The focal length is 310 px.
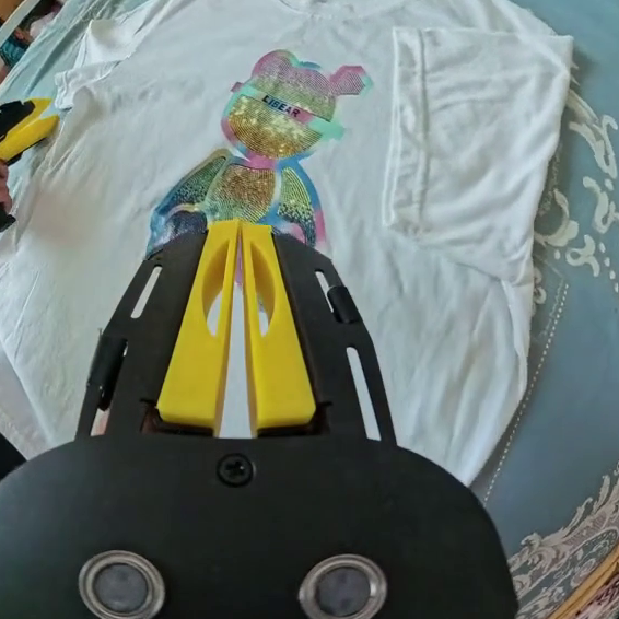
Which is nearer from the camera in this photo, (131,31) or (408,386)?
(408,386)

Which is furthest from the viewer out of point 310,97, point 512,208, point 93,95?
point 93,95

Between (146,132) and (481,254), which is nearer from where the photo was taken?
(481,254)

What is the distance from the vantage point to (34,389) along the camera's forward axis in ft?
0.87

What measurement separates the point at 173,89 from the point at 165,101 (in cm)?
1.9

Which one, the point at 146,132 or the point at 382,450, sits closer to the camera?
the point at 382,450

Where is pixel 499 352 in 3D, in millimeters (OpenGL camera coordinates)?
(141, -38, -212)

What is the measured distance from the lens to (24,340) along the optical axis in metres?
0.27

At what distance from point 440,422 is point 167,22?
0.57 meters

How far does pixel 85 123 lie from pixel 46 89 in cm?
23.6

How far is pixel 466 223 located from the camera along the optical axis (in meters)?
0.22

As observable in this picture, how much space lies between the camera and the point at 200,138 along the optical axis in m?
0.26

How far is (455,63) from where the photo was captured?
0.719 feet

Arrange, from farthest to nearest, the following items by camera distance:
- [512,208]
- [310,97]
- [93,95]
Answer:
1. [93,95]
2. [310,97]
3. [512,208]

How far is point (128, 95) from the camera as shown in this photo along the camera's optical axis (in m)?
0.27

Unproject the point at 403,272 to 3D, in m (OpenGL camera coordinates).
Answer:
(0.070, 0.025, -0.226)

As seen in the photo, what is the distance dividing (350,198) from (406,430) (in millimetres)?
180

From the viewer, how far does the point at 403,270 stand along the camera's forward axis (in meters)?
0.23

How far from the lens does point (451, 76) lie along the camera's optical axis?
0.722 ft

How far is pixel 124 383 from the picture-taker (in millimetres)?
61

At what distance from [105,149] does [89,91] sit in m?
0.12

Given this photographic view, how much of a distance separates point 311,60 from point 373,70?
6.6cm

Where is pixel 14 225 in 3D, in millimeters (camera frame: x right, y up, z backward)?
(-420, 97, -291)
